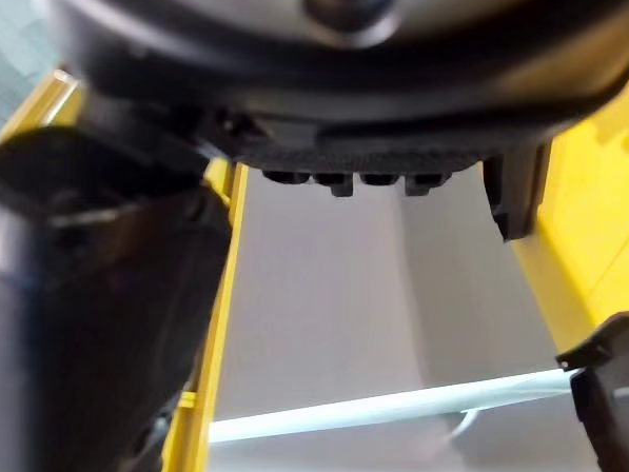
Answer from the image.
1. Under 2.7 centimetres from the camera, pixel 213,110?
no
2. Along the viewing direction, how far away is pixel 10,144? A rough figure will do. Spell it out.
four centimetres
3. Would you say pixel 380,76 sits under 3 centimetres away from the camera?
no
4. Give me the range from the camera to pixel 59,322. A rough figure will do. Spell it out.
five centimetres
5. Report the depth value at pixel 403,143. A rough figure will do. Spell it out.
six centimetres
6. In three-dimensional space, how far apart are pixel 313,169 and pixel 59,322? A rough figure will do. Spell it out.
six centimetres
